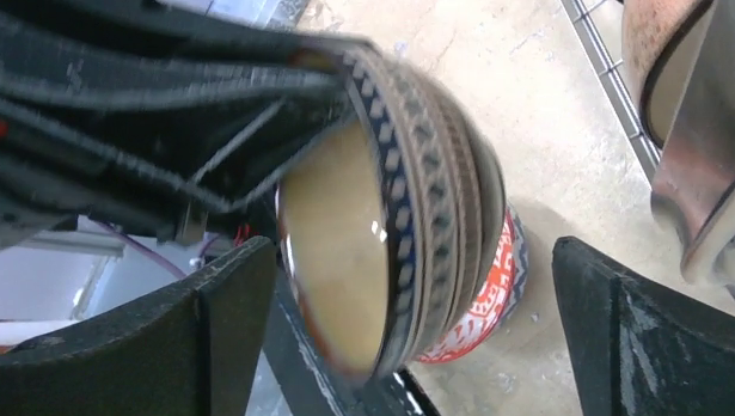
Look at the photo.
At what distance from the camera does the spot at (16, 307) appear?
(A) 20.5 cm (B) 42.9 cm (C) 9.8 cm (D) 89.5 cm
D
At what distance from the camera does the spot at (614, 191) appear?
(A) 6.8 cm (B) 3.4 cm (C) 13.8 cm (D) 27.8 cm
D
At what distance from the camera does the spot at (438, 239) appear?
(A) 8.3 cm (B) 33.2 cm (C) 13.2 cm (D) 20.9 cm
C
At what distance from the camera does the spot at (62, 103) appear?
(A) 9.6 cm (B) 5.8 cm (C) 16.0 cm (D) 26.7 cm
C
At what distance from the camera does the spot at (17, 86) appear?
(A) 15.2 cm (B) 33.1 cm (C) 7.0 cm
A
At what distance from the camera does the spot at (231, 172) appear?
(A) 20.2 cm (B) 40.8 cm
A
